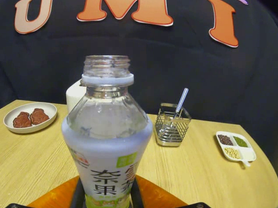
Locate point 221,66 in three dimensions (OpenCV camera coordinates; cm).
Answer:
(32.6, -17.1, 47.1)

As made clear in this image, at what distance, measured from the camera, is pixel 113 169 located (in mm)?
78

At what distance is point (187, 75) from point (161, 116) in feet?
0.700

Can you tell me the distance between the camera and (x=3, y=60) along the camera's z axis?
51.7cm

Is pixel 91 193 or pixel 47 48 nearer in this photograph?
pixel 91 193

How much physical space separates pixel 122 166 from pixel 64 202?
0.060m

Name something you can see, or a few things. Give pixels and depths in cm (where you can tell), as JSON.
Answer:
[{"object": "divided dish", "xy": [235, 146]}, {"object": "wire basket", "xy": [172, 130]}, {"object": "plate", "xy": [29, 117], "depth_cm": 37.5}, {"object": "bottle", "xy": [107, 140], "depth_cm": 7.1}]

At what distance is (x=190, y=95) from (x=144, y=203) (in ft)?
1.635

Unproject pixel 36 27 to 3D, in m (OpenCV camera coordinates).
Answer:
(-0.431, -0.432, 0.442)

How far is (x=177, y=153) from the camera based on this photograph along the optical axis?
342 millimetres

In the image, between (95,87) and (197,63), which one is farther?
(197,63)

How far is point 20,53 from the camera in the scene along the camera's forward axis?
1.632 ft

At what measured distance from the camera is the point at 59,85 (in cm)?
54.7

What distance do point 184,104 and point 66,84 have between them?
484 mm

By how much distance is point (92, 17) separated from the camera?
42.3cm

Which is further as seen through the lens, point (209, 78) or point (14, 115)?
point (209, 78)

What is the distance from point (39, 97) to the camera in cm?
58.7

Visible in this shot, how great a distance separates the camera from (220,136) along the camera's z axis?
41.3cm
